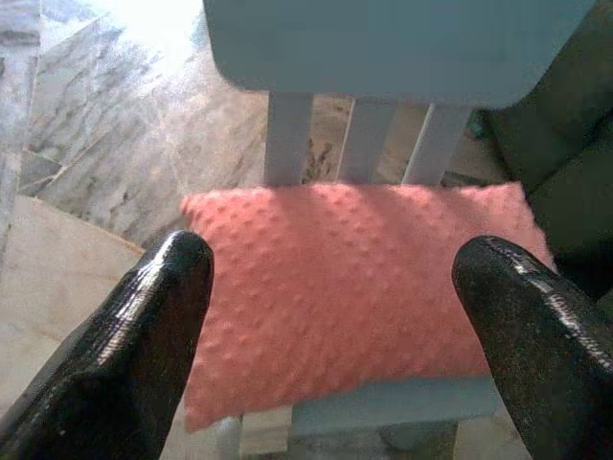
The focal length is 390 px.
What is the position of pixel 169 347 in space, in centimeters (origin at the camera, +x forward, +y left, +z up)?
(7.4, 2.7, -2.3)

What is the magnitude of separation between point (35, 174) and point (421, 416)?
0.90 meters

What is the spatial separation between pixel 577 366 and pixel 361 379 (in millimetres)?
323

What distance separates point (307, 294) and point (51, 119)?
35.23 inches

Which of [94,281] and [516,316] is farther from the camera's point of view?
[94,281]

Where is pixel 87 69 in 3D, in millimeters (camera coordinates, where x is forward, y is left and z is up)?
(1039, 596, 419)

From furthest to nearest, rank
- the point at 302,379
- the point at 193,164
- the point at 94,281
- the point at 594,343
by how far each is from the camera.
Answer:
the point at 193,164 → the point at 94,281 → the point at 302,379 → the point at 594,343

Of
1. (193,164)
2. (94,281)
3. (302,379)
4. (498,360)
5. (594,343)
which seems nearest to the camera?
(594,343)

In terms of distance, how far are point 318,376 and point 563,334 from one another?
31.6 cm

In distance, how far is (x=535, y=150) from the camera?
2.897ft

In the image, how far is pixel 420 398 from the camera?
1.347 feet

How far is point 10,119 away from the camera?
91.5cm

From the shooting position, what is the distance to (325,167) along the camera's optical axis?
38.47 inches

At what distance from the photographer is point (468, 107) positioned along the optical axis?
43.7 centimetres

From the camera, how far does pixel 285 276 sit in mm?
381

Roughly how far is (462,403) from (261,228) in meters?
0.29

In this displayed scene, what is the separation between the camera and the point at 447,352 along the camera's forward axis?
1.219 ft

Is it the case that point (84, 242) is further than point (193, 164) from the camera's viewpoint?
No

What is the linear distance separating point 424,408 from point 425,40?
37.2 cm

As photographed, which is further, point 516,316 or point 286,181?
point 286,181

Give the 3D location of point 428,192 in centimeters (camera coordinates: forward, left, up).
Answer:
(47.0, -14.3, 4.1)

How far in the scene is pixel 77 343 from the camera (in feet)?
0.20

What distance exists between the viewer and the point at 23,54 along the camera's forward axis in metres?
1.03
